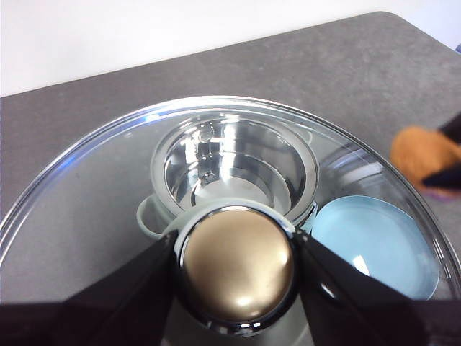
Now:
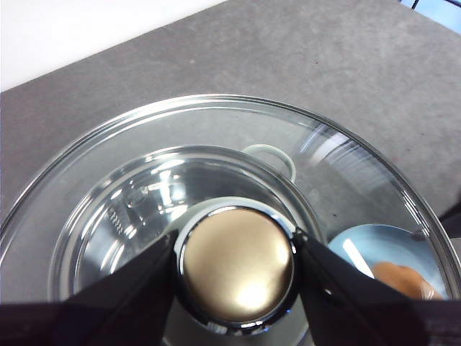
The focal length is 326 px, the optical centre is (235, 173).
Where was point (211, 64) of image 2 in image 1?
[275, 72]
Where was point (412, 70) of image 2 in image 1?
[443, 101]
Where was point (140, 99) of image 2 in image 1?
[217, 88]
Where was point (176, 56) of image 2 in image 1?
[250, 63]
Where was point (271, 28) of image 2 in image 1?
[329, 53]
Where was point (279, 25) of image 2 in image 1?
[336, 52]
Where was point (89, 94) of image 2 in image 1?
[183, 78]
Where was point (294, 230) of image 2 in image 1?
on the gripper
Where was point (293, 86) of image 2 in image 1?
[336, 97]
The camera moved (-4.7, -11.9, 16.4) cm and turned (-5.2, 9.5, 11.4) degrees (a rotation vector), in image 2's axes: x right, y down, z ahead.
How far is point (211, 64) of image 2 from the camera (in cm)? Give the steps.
In image 1: (275, 72)
Lens distortion: small
Corrected for the turn = (275, 72) rotated by (5.2, -9.5, -11.4) degrees = (197, 38)
Parallax in y = 38 - 64 = -26 px
Pixels from centre = 38 - 173 = -135 px
Depth = (focal length × move down - pixels from centre × move ahead) / parallax = (326 × (-11.9) - (-135) × 16.4) / (-26) = (-3879.4 - (-2214)) / (-26) = -1665.4 / (-26) = 64.1 cm
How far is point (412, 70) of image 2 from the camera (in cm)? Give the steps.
In image 1: (443, 101)
Lens distortion: small
Corrected for the turn = (443, 101) rotated by (5.2, -9.5, -11.4) degrees = (359, 44)
Parallax in x = 359 - 412 = -53 px
Pixels from centre = 359 - 235 = 124 px
Depth = (focal length × move right - pixels from centre × move ahead) / parallax = (326 × (-4.7) - 124 × 16.4) / (-53) = (-1532.2 - 2033.6) / (-53) = -3565.8 / (-53) = 67.3 cm
